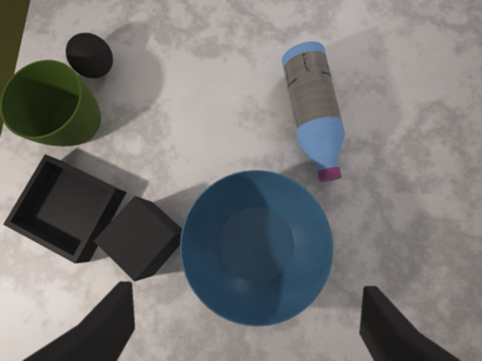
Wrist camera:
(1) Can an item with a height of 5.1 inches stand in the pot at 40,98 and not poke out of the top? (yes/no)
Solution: no
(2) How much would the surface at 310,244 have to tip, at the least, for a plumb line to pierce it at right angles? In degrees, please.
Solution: ~51°
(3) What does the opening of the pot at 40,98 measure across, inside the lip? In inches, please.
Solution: ~4.4 inches
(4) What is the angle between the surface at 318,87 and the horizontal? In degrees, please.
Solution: ~7°
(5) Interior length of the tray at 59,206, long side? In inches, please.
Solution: ~4.3 inches
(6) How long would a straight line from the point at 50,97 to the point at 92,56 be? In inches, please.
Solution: ~4.0 inches
